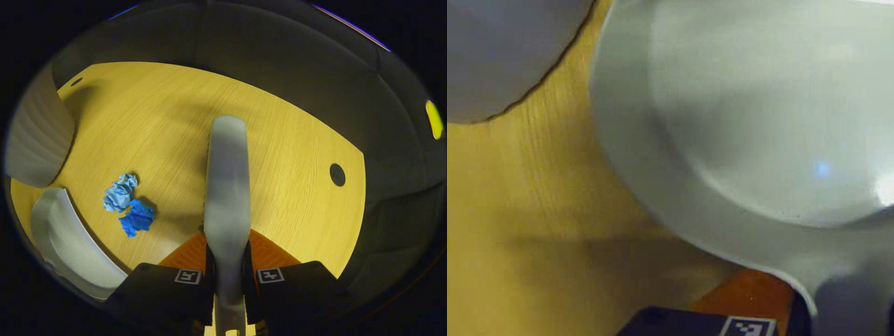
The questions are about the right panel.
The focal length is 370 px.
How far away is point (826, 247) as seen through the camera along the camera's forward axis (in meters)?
0.127

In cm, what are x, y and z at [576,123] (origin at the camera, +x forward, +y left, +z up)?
(22.1, 6.0, 2.8)

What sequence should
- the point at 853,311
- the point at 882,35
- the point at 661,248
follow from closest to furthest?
the point at 853,311
the point at 882,35
the point at 661,248

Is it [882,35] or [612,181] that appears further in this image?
[612,181]

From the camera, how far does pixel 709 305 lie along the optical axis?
109 millimetres

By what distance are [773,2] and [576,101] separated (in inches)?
5.30

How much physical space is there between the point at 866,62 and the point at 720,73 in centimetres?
7.3

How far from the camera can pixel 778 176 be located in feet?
0.527

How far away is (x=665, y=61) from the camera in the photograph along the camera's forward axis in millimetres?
178

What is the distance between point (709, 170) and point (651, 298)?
0.100 meters

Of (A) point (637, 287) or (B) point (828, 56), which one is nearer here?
(B) point (828, 56)

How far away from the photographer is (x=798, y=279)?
112 mm

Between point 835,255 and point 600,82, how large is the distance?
125mm

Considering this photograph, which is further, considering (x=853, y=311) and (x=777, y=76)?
(x=777, y=76)

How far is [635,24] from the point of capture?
171mm

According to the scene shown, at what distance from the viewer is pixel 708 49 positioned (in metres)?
0.172

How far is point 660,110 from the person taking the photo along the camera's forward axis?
178 millimetres

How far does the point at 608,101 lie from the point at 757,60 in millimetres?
75

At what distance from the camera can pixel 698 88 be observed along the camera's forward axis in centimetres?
17.3

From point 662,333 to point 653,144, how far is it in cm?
9.9

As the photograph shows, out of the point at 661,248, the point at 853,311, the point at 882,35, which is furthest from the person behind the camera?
the point at 661,248

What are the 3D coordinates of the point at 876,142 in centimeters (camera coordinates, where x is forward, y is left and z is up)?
(14.5, -9.4, 1.2)

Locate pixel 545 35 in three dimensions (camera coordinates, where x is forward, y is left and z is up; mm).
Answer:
(188, 79, 76)
